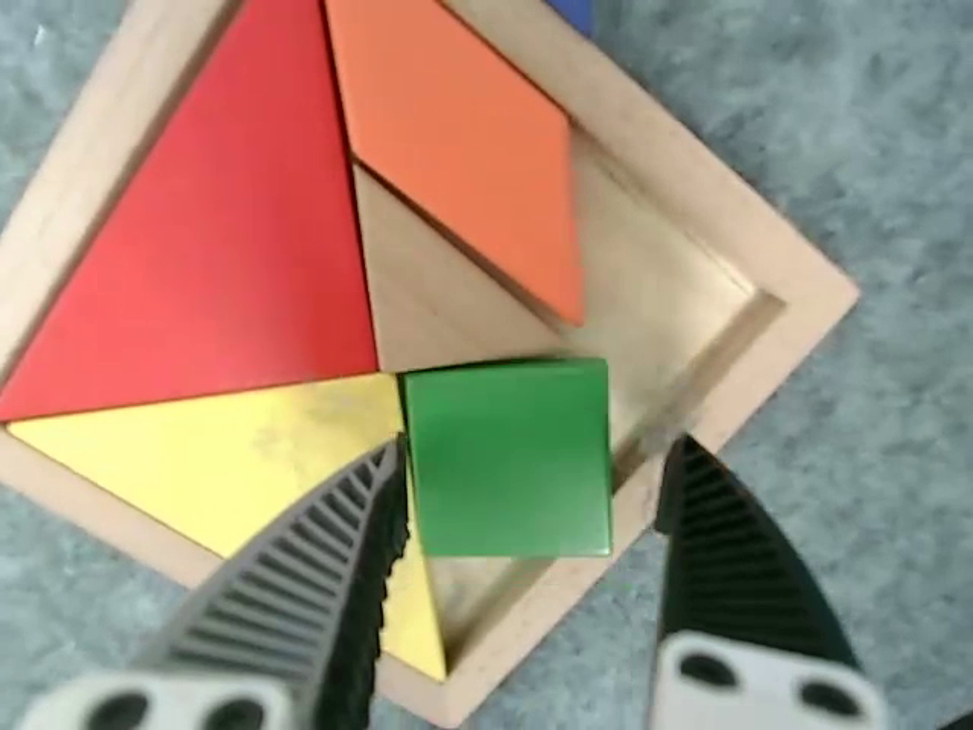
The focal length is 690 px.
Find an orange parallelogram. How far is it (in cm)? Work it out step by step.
Position in the image: (456, 154)
Edges: (415, 208), (523, 76)
Size in pixels = sqrt((523 - 415)^2 + (208 - 76)^2) = 171 px
Physical size: about 2.4 cm
Distance from the camera = focal length * physical size / size in pixels = 690 * 2.4 / 171 = 9.7 cm
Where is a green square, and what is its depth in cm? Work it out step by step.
Position in the image: (510, 457)
Edges: (412, 466), (609, 455)
Size in pixels = sqrt((609 - 412)^2 + (466 - 455)^2) = 197 px
Physical size: about 3.3 cm
Distance from the camera = focal length * physical size / size in pixels = 690 * 3.3 / 197 = 11.6 cm
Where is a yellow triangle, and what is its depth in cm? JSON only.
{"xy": [228, 457], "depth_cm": 12.4}
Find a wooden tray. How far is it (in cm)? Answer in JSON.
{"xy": [768, 297], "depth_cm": 11.9}
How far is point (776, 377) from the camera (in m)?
0.12
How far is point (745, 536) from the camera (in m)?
0.10
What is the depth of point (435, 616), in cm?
13.8
